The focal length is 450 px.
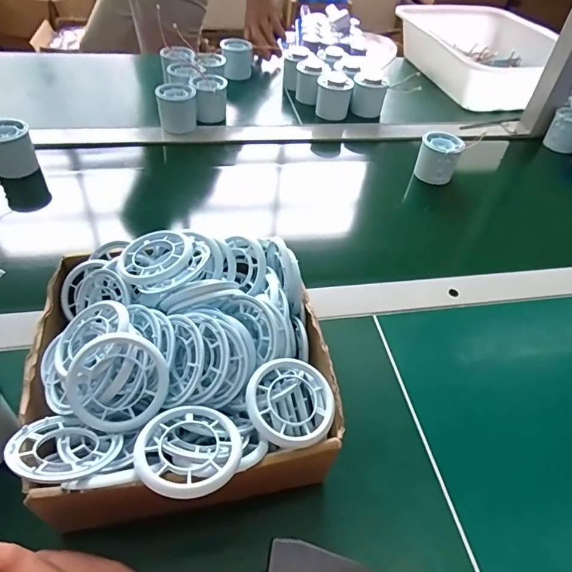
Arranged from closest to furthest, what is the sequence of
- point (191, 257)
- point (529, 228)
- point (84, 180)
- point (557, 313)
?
point (191, 257) → point (557, 313) → point (529, 228) → point (84, 180)

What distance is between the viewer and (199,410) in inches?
10.58

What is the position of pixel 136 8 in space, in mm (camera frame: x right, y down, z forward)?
(-361, -671, 1084)

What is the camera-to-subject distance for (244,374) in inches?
11.47

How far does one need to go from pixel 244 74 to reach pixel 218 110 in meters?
0.172

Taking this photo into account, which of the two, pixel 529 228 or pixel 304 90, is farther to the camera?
pixel 529 228

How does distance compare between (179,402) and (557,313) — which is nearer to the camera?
(179,402)

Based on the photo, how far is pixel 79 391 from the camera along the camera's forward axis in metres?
0.268

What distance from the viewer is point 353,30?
5.020ft

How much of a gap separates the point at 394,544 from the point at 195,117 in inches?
23.26

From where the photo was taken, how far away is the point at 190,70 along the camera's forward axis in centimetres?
69.5

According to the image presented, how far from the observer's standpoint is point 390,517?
31.7 centimetres

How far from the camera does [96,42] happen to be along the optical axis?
49.28 inches

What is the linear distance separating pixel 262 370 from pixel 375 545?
0.479 feet

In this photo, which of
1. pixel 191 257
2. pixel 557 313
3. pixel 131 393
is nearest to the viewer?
pixel 131 393

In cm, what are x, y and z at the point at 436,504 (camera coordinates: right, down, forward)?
(10.9, 15.8, 32.5)

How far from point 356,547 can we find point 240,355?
0.154 m

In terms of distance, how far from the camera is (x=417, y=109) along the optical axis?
0.907 metres

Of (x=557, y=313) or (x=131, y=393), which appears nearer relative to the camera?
(x=131, y=393)

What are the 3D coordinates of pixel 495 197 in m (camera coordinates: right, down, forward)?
(0.391, -0.165, 0.835)

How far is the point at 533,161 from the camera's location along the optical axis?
0.758m

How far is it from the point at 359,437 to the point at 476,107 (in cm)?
65.0

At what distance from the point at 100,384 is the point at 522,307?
41.2cm
